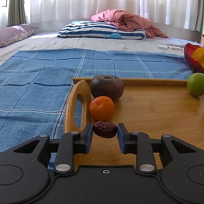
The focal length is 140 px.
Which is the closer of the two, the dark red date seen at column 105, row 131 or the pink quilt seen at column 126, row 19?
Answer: dark red date
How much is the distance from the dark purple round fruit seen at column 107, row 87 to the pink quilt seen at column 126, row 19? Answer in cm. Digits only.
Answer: 95.0
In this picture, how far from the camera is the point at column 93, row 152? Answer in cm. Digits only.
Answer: 17.7
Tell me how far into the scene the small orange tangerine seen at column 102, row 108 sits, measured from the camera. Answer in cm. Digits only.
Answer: 21.2
